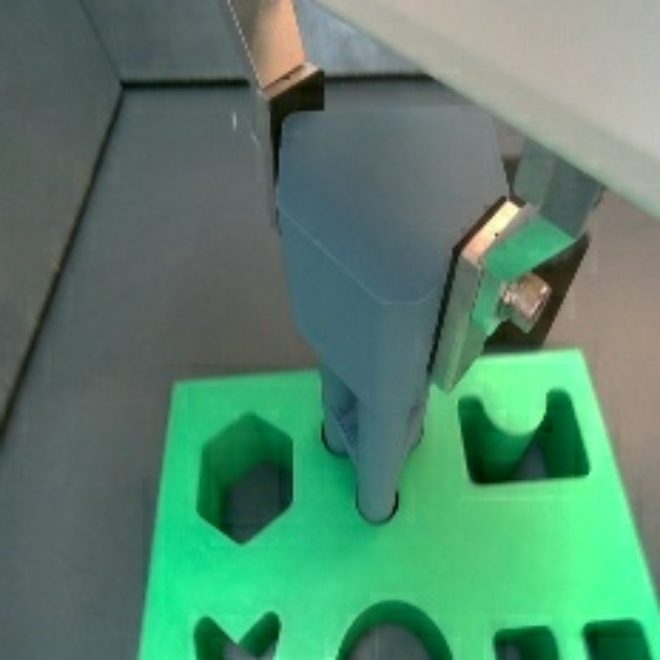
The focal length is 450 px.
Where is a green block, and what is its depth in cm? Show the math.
Pixel: (487, 564)
Edge pixels: (155, 540), (638, 540)
Size in the image = 638 - 155 = 483 px
Real size ≈ 22.9 cm
Depth = focal length * real size / size in the image = 450 * 22.9 / 483 = 21.3 cm
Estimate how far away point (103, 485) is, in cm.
28.2
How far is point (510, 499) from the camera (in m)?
0.216
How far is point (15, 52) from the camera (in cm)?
33.9
